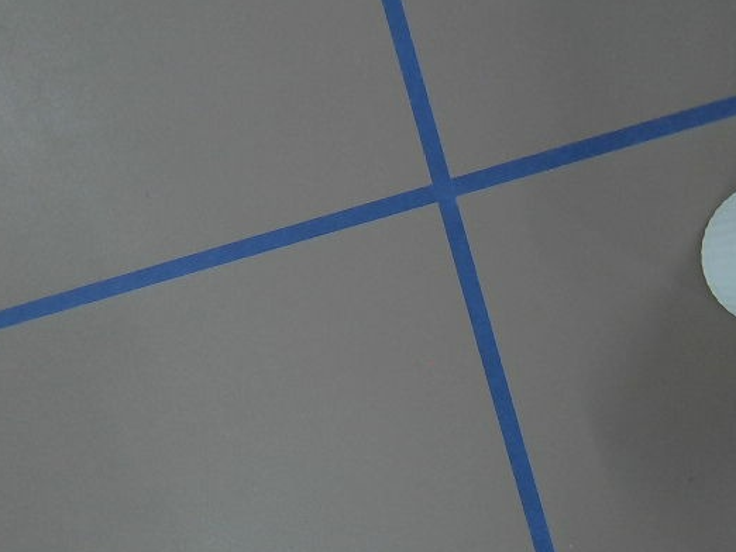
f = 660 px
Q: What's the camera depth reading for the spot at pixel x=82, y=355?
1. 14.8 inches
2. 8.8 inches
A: 1. 14.8 inches
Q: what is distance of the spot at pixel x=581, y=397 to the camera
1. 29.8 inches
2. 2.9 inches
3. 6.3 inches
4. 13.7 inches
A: 4. 13.7 inches
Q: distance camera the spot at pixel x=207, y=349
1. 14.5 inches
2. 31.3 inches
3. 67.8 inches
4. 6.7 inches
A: 1. 14.5 inches
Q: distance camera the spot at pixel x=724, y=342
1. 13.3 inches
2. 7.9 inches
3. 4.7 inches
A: 1. 13.3 inches
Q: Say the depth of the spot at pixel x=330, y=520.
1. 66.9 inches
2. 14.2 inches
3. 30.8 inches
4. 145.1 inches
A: 2. 14.2 inches
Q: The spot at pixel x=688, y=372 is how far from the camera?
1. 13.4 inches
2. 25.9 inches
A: 1. 13.4 inches
